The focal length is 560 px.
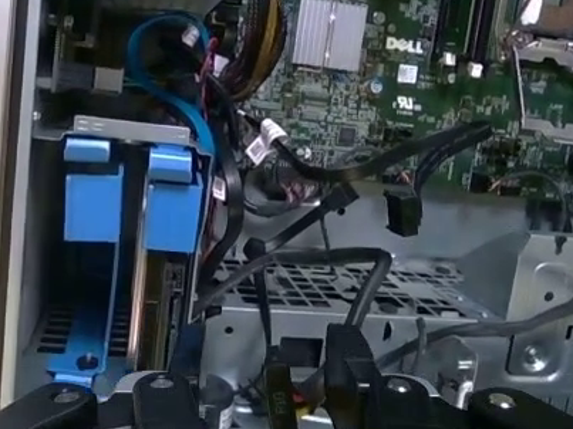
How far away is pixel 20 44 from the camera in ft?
0.585

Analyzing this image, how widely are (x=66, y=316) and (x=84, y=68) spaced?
15.4 cm

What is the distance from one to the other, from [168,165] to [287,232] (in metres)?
0.169

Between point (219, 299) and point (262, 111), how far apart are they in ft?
0.404

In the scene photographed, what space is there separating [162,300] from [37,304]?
92 millimetres

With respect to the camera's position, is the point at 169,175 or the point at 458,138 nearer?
the point at 169,175

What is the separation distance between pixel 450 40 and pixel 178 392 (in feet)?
1.028

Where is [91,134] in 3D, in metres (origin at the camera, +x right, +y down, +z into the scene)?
(-0.073, -0.030, 0.202)

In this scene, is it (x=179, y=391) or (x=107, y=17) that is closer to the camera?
(x=179, y=391)

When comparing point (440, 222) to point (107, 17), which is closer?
point (107, 17)

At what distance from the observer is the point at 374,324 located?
320mm

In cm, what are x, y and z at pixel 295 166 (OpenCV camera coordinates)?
(0.5, -3.1, 36.4)

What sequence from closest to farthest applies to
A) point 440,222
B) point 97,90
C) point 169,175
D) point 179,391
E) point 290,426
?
point 179,391
point 290,426
point 169,175
point 97,90
point 440,222

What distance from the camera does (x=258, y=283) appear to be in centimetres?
30.0

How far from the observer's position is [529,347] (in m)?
0.348

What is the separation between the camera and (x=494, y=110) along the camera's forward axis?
39.7cm

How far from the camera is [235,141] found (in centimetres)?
27.5

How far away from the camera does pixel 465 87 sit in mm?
387

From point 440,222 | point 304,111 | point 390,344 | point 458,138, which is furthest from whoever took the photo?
point 440,222

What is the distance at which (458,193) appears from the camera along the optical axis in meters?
0.418

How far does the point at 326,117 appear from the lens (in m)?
0.366

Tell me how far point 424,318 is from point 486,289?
63 mm

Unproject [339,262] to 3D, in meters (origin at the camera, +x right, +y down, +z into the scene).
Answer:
(0.034, 0.031, 0.383)
